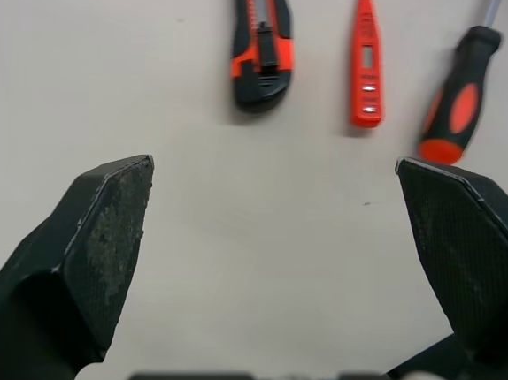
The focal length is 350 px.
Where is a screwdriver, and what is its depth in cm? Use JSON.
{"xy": [367, 110], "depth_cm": 20.1}
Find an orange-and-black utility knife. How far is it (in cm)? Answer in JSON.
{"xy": [261, 58], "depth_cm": 21.2}
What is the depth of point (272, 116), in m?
0.206
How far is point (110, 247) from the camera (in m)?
0.069
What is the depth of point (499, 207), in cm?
6.5
